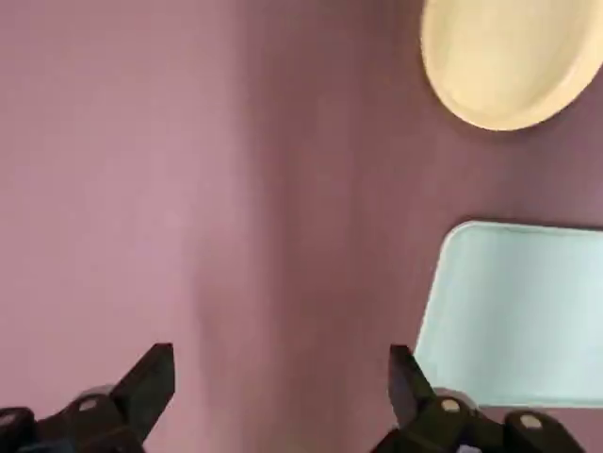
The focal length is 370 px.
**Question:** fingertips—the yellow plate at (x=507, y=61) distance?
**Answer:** Approximately 367 mm.

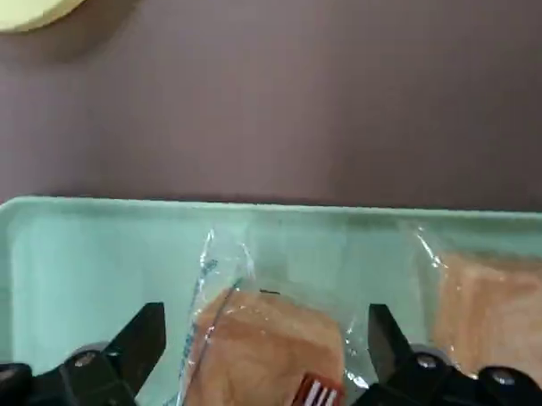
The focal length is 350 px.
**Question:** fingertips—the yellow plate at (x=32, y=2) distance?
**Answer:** Approximately 238 mm.

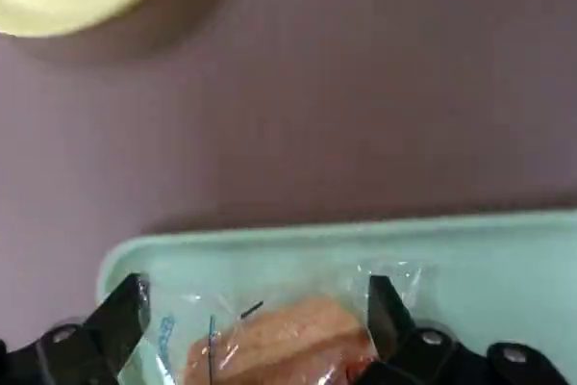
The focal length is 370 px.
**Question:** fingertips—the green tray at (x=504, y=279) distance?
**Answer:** Approximately 103 mm.

